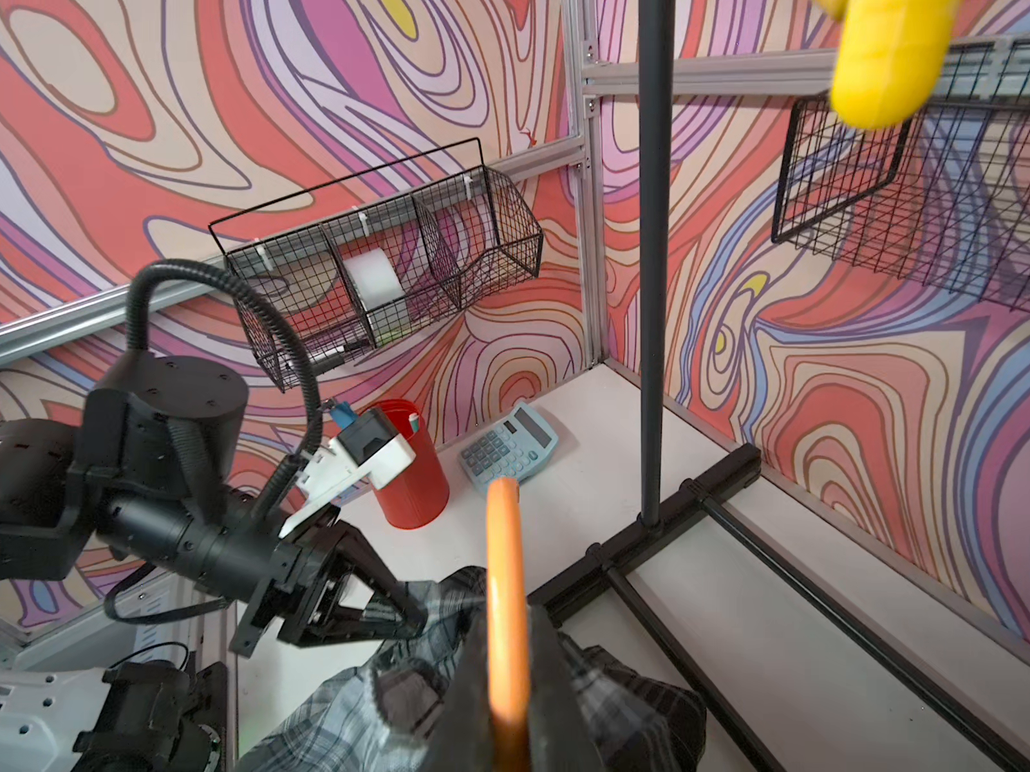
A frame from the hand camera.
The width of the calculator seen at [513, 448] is 5.9 inches.
